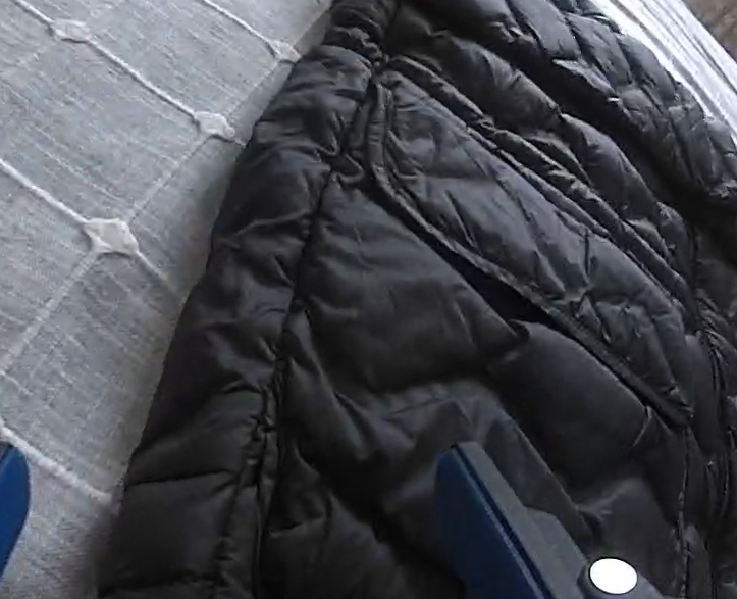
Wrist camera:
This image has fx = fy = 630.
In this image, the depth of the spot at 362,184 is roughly 9 inches.
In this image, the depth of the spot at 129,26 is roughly 9 inches.
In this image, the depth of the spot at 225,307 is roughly 7 inches.
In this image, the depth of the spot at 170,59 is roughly 10 inches.
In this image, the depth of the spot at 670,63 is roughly 32 inches.
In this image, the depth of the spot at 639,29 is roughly 31 inches.
